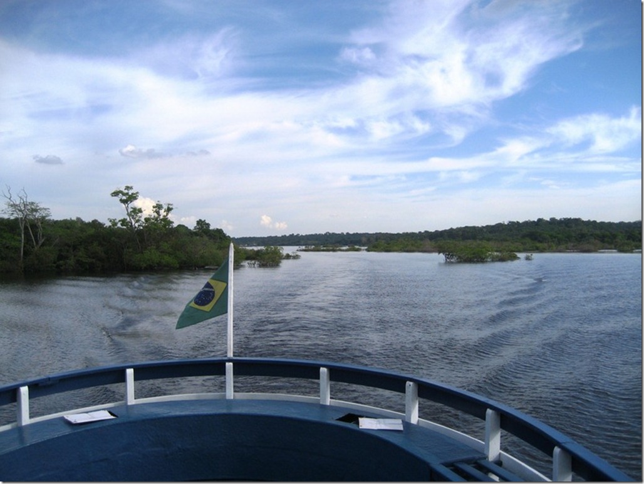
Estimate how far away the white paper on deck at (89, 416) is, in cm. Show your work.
Endpoints: (66, 420), (112, 413)
Real size ≈ 28.4 cm
Size in pixels = √((112 - 66)² + (420 - 413)²) = 47 px
Focal length ≈ 530 px
Depth = focal length · real size / size in pixels = 530 · 28.4 / 47 = 320.3 cm
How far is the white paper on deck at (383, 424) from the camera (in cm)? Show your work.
Endpoints: (358, 423), (403, 425)
Real size ≈ 26.4 cm
Size in pixels = √((403 - 358)² + (425 - 423)²) = 45 px
Depth = focal length · real size / size in pixels = 530 · 26.4 / 45 = 310.9 cm
